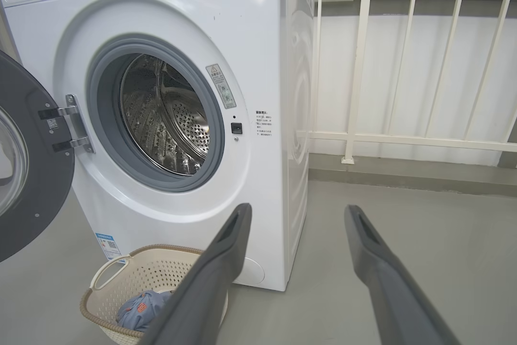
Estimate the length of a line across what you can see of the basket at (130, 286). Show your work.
Physical span ≈ 22.3 cm
Edge pixels: (101, 328), (162, 244)
Span in pixels = sqrt((162 - 101)^2 + (328 - 244)^2) = 104 px
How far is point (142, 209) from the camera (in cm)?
58.8
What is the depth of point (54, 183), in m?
0.487
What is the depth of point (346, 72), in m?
1.124
